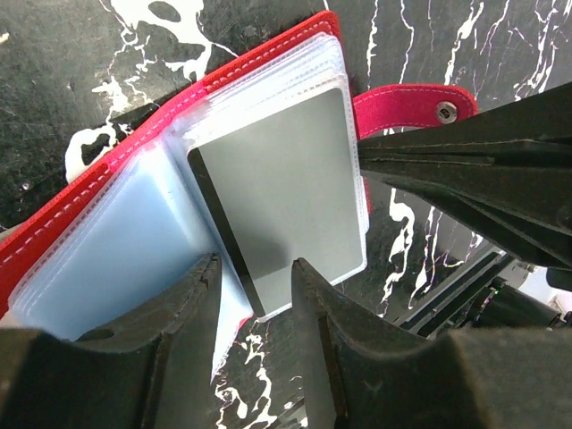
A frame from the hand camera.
Can you tell how far the surface at 158,116 is from the camera?
11.6 centimeters

Can you tell how far the surface at 106,72 is from the camera?
10.7 centimeters

Can you tell how far the surface at 254,240 is from the camera?
14.2 centimeters

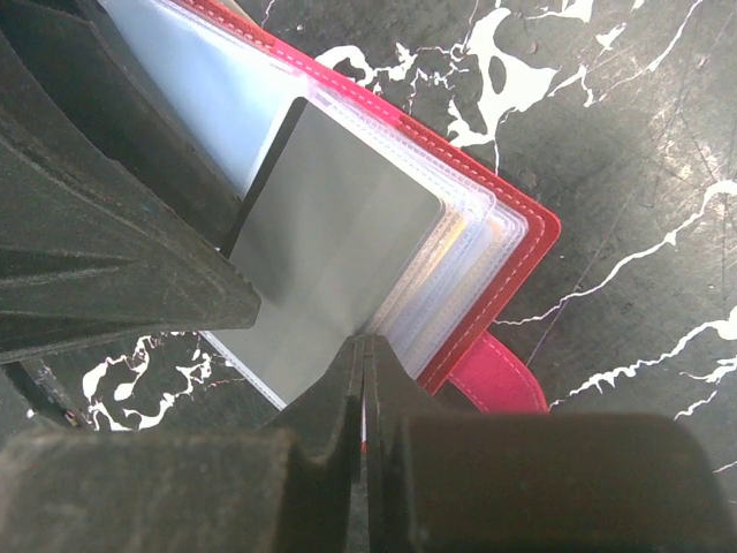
Can you tell how far the surface at 641,219 is from the camera?
13.4 centimeters

Can you tell how far the surface at 119,66 is from the camera?
12.8 centimeters

Can you tell how far the surface at 707,92 is from the camera?
12.2 centimeters

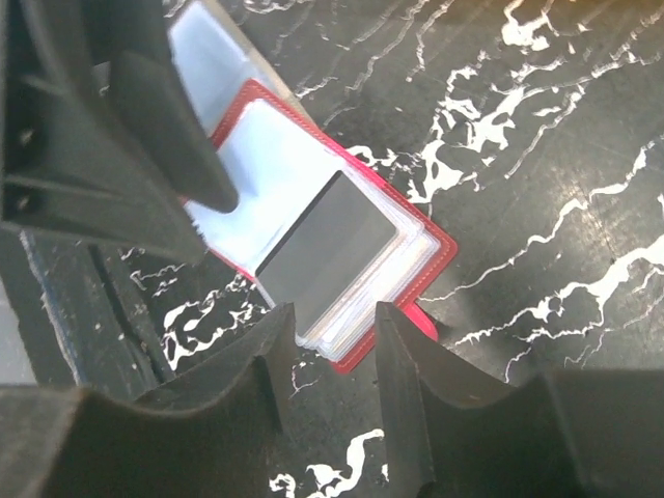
Can you tell how far the surface at 277,457 is from the camera?
29.5 centimeters

Can you tell how far the surface at 293,436 is from the camera?
29.0 centimeters

Can you tell how far the surface at 137,203 is from the camera?
19.0 centimeters

